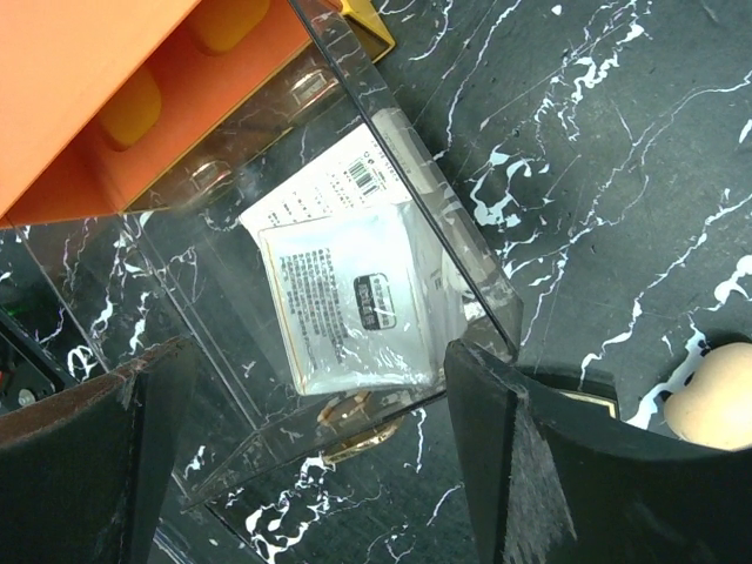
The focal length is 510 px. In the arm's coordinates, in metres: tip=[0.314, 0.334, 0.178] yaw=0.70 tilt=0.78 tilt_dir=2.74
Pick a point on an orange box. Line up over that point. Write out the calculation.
Orange box: pixel (12, 67)
Going straight down, the gripper lands at: (336, 334)
Gap right in the picture ≈ -0.134 m
Gap up in the picture ≈ 0.092 m
Picture right, in the arm's axes = (cos(yaw), sin(yaw)) = (cos(0.70), sin(0.70)) = (0.765, 0.644)
Picture up, in the arm's axes = (-sin(yaw), cos(yaw)) = (-0.644, 0.765)
Move = gap right · picture right + gap up · picture up = -0.134 · (0.765, 0.644) + 0.092 · (-0.644, 0.765) = (-0.162, -0.016) m
New position = tip + move = (0.314, 0.334) + (-0.162, -0.016) = (0.152, 0.318) m
Distance to move = √((-0.162)² + (-0.016)²) = 0.163 m
Lined up before moving (within 0.02 m)? 0.163 ≥ 0.02, so no
